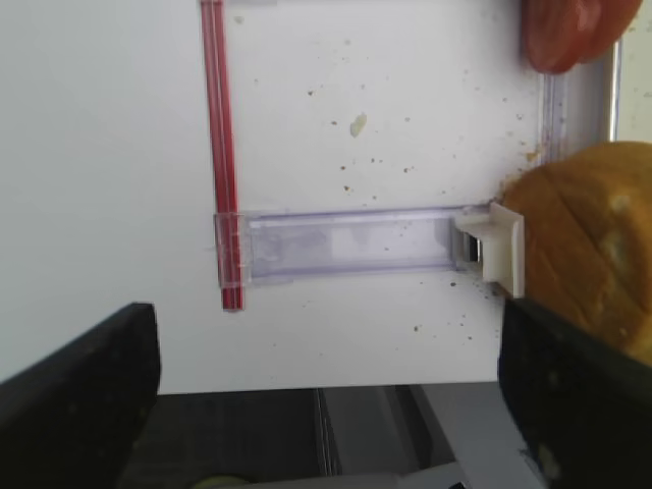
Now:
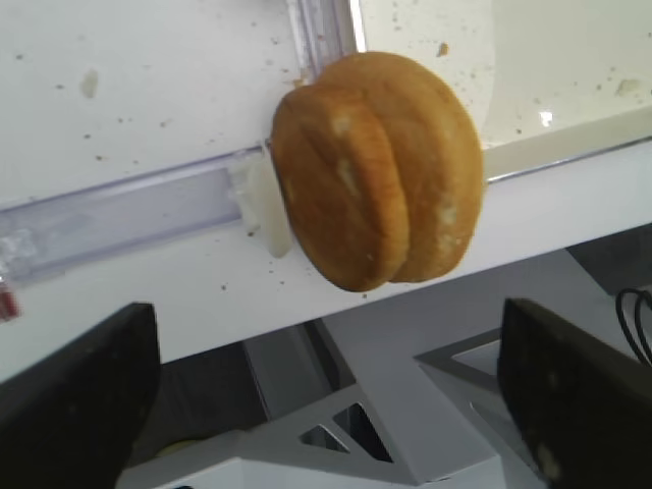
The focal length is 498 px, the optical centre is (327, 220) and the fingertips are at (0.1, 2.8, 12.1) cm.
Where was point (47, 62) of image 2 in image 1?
[330, 101]
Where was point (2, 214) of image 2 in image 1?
[261, 219]
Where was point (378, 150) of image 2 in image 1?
out of view
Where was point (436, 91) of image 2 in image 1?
out of view
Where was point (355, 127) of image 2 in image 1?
[637, 207]
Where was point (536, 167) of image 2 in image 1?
out of view
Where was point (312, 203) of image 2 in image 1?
[550, 268]
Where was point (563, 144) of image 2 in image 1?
out of view
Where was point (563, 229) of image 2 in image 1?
out of view
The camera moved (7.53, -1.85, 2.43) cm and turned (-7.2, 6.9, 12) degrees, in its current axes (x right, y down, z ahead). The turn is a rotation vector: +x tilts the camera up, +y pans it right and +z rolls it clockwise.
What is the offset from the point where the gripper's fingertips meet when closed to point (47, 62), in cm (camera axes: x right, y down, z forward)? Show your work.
Match in image 1: (330, 101)
Lens distortion: small
Without the rotation = (330, 101) rotated by (7.2, -6.9, -12) degrees = (236, 40)
Disparity in x = 236 - 47 = 189 px
Pixels from centre = 236 - 327 = -91 px
Depth = (focal length * move right - pixels from centre * move ahead) / disparity = (498 * 7.53 - (-91) * 2.43) / 189 = (3749.94 - (-221.13)) / 189 = 3971.07 / 189 = 21.0 cm
Right of the camera = (x - centre x) * depth / focal length = (47 - 327) * 21.0 / 498 = -11.8 cm
Down from the camera = (y - centre y) * depth / focal length = (62 - 220) * 21.0 / 498 = -6.7 cm
Offset = (right, down, depth) - fingertips = (-11.8, -6.7, 21.0) - (0.1, 2.8, 12.1) = (-11.9, -9.5, 8.9) cm
Is that point where the fingertips would close? no
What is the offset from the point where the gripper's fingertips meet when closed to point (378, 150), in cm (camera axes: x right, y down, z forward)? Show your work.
Match in image 1: out of view, so can't triangulate
Depth ≈ 16.7 cm
Right of the camera = (x - centre x) * depth / focal length = (378 - 327) * 16.7 / 498 = 1.7 cm
Down from the camera = (y - centre y) * depth / focal length = (150 - 220) * 16.7 / 498 = -2.3 cm
Offset = (right, down, depth) - fingertips = (1.7, -2.3, 16.7) - (0.1, 2.8, 12.1) = (1.6, -5.1, 4.6) cm
Is that point where the fingertips would close? no
